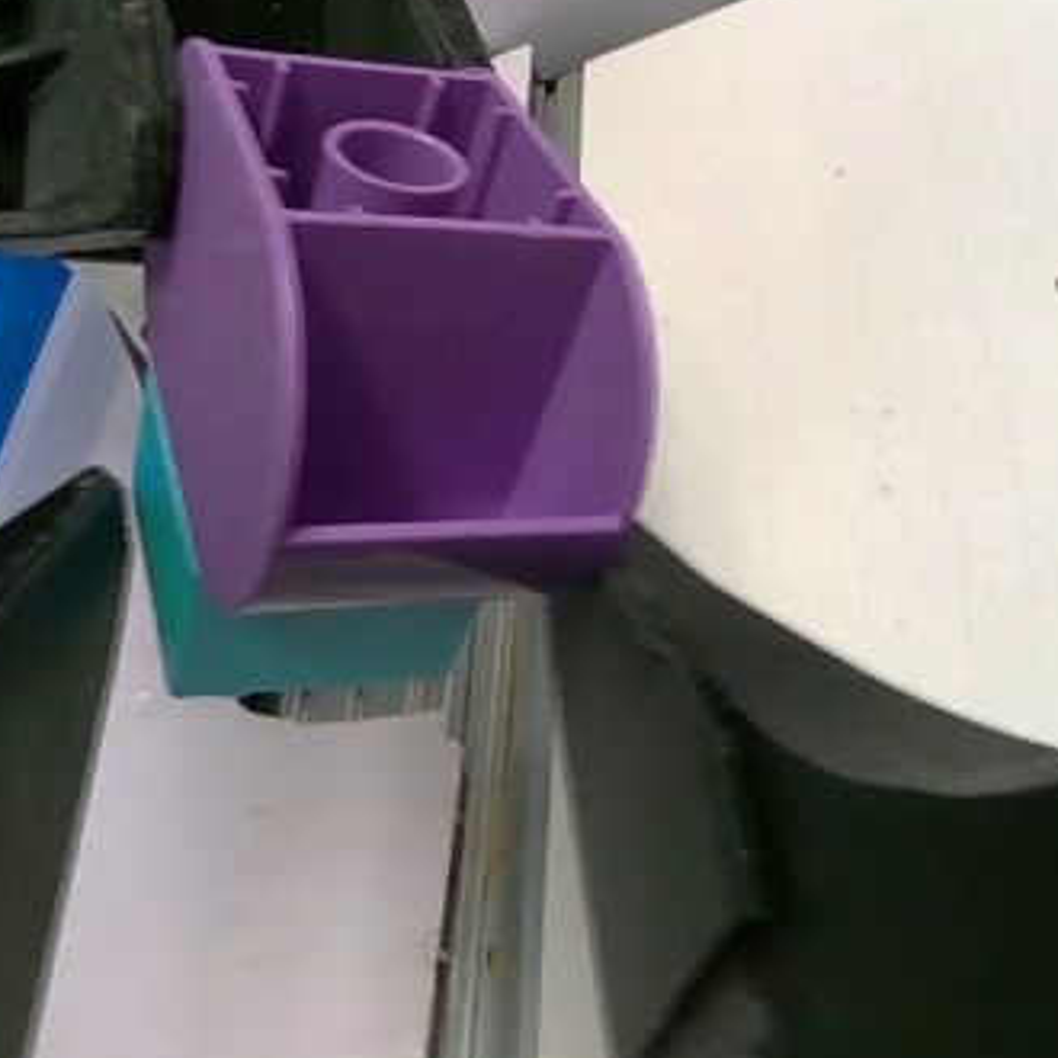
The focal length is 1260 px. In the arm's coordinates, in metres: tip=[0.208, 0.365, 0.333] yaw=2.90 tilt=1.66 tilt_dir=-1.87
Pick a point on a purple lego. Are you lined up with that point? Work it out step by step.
Purple lego: at (399, 319)
Going straight down, the gripper lands at: (335, 495)
Gap right in the image ≈ 0.030 m
Gap up in the image ≈ -0.018 m, ignoring height (the point only appears above the landing spot because of the viewpoint)
Image right, in the arm's axes = (cos(yaw), sin(yaw)) = (cos(2.90), sin(2.90)) = (-0.971, 0.239)
Image up, in the arm's axes = (-sin(yaw), cos(yaw)) = (-0.239, -0.971)
Move = gap right × image right + gap up × image up = 0.030 × (-0.971, 0.239) + (-0.018) × (-0.239, -0.971) = (-0.025, 0.025) m
Target = tip + move = (0.208, 0.365) + (-0.025, 0.025) = (0.183, 0.390) m
Length of the move = √((-0.025)² + 0.025²) = 0.035 m
Lined up (within 0.02 m)? 0.035 ≥ 0.02, so no
